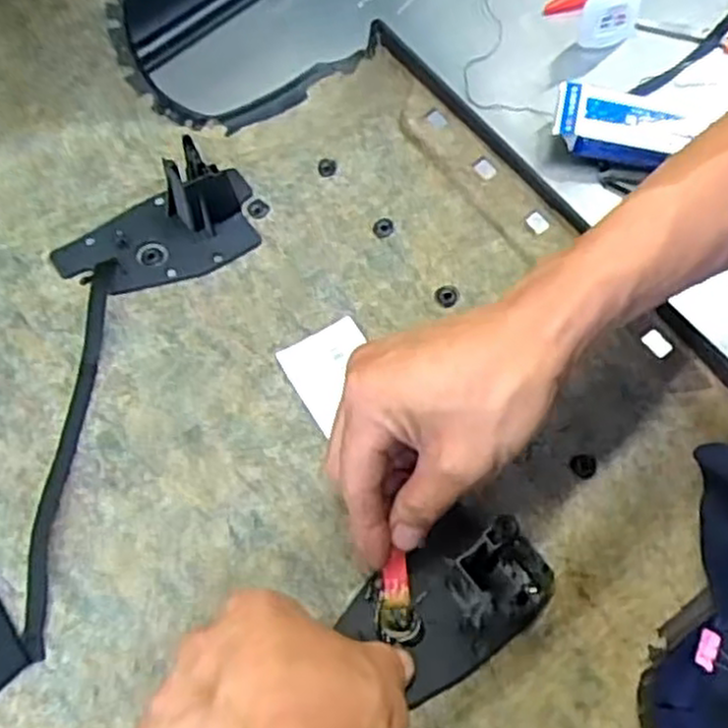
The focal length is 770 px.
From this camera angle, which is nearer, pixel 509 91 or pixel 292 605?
pixel 292 605

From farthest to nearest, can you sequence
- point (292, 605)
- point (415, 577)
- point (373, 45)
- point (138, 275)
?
1. point (373, 45)
2. point (138, 275)
3. point (415, 577)
4. point (292, 605)

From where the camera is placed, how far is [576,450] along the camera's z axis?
409 mm

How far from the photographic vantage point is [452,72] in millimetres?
561

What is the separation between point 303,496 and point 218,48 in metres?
0.343

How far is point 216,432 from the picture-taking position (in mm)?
413

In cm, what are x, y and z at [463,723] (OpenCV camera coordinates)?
(4.6, 16.7, 36.0)

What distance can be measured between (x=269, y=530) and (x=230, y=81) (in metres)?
0.343

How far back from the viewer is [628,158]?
50.6 centimetres

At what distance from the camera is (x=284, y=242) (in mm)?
474

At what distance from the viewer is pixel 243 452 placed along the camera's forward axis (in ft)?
1.344

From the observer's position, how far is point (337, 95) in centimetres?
54.4

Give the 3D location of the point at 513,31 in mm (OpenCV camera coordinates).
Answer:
(112, -249, 580)

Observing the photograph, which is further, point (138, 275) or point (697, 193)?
point (138, 275)

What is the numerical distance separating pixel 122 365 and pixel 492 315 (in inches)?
8.23

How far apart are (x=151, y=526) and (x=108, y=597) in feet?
0.125

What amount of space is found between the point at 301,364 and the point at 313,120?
195mm

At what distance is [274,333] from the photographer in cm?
44.8

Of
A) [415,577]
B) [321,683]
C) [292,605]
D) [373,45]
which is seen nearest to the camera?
[321,683]

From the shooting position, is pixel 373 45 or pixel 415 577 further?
pixel 373 45

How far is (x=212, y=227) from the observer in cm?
47.0

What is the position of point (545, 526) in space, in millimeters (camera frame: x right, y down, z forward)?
(93, 83, 396)

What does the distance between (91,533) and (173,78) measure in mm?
332
